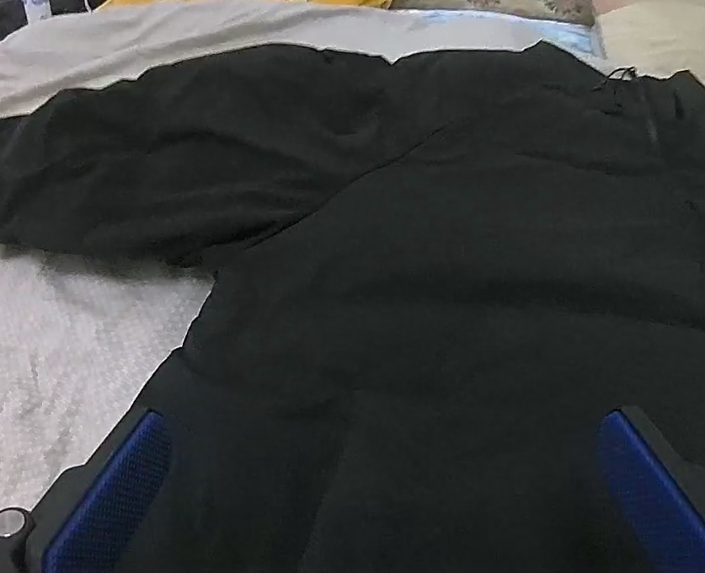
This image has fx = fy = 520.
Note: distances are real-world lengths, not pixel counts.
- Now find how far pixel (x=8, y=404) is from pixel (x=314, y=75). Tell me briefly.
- Straight-line distance, pixel (x=314, y=75) to pixel (x=8, y=404): 0.303 meters.
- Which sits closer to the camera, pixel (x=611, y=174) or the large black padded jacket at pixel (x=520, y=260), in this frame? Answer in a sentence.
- In this photo, of pixel (x=611, y=174) and the large black padded jacket at pixel (x=520, y=260), the one closer to the camera is the large black padded jacket at pixel (x=520, y=260).
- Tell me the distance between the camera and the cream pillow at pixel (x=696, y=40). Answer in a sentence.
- Seen from the camera, the cream pillow at pixel (x=696, y=40) lies at a depth of 0.590 meters.
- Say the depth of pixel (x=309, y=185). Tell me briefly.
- Measured from the camera, pixel (x=309, y=185) is 0.302 meters away.
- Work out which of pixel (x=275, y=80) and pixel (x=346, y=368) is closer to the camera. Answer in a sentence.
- Looking at pixel (x=275, y=80) and pixel (x=346, y=368), what sits nearer the lens is pixel (x=346, y=368).
